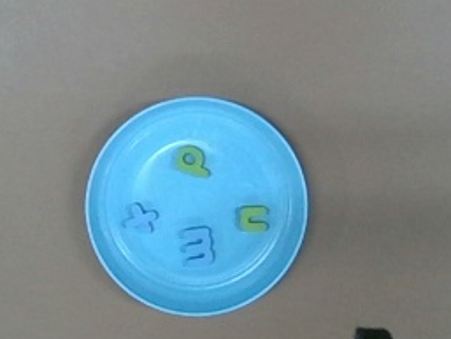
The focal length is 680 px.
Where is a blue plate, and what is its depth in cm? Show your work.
Position in the image: (195, 206)
Edge pixels: (86, 206), (306, 206)
Apparent size = 306 - 86 = 220 px
Actual size ≈ 19.9 cm
Depth = focal length * actual size / apparent size = 680 * 19.9 / 220 = 61.5 cm
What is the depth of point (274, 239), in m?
0.631
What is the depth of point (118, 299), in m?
0.642
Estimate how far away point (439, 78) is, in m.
0.633
